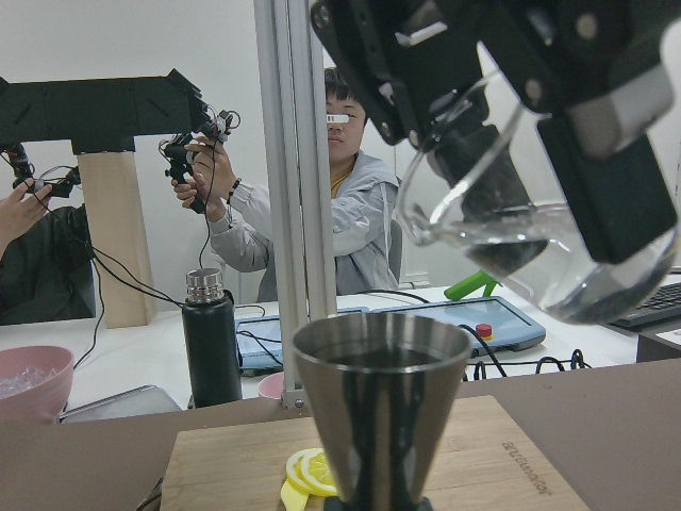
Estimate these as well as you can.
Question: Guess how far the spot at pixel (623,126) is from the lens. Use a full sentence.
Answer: Seen from the camera, the spot at pixel (623,126) lies at a depth of 12.2 cm.

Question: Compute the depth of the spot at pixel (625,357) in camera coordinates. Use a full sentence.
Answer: Looking through the camera, the spot at pixel (625,357) is about 85.3 cm away.

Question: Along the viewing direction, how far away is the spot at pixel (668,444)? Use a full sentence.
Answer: The distance between the camera and the spot at pixel (668,444) comes out to 45.7 cm.

